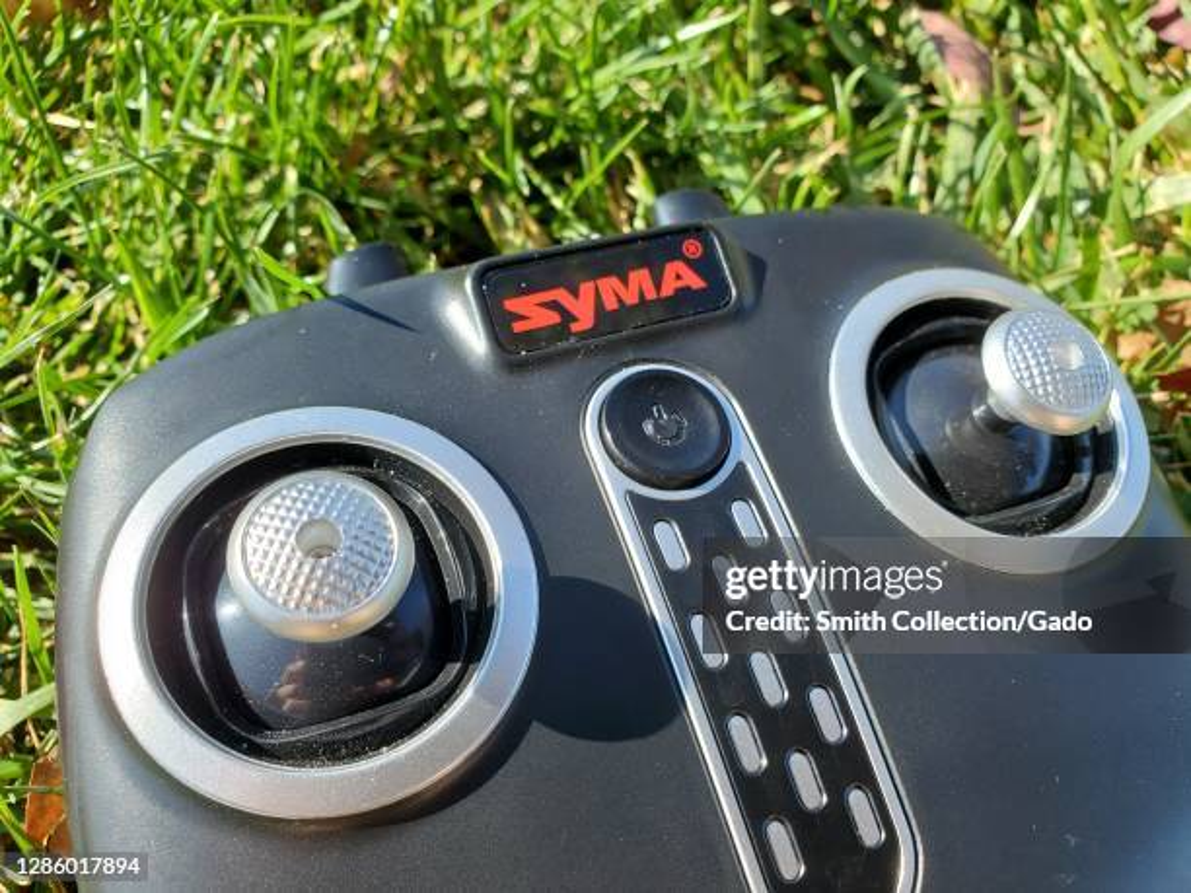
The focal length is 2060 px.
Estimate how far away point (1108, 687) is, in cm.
22.4
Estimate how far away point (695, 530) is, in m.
0.225
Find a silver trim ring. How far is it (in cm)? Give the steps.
Location: (360, 773)
Opposite edges: (108, 683), (536, 571)
Size in the image = sqrt((536 - 108)**2 + (683 - 571)**2) = 442 px
True size ~ 4.5 cm
Distance from the camera = focal length * true size / size in the image = 2060 * 4.5 / 442 = 21.0 cm
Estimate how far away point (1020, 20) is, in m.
0.327
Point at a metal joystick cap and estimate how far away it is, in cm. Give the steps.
Location: (320, 557)
Opposite edges: (228, 571), (413, 541)
Size in the image = sqrt((413 - 228)**2 + (571 - 541)**2) = 187 px
True size ~ 1.8 cm
Distance from the camera = focal length * true size / size in the image = 2060 * 1.8 / 187 = 19.8 cm
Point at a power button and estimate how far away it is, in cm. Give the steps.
Location: (664, 430)
Opposite edges: (604, 401), (724, 458)
Size in the image = sqrt((724 - 604)**2 + (458 - 401)**2) = 133 px
True size ~ 1.5 cm
Distance from the camera = focal length * true size / size in the image = 2060 * 1.5 / 133 = 23.2 cm
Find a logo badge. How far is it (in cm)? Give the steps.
Location: (604, 290)
Opposite edges: (489, 312), (724, 267)
Size in the image = sqrt((724 - 489)**2 + (312 - 267)**2) = 239 px
True size ~ 2.8 cm
Distance from the camera = focal length * true size / size in the image = 2060 * 2.8 / 239 = 24.1 cm
